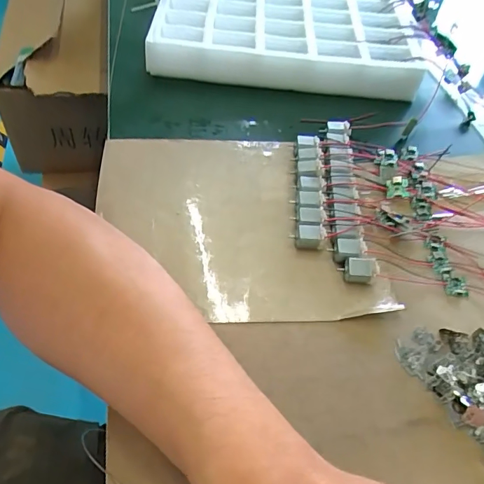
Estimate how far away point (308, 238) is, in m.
0.35
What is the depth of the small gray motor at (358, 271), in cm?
33.2
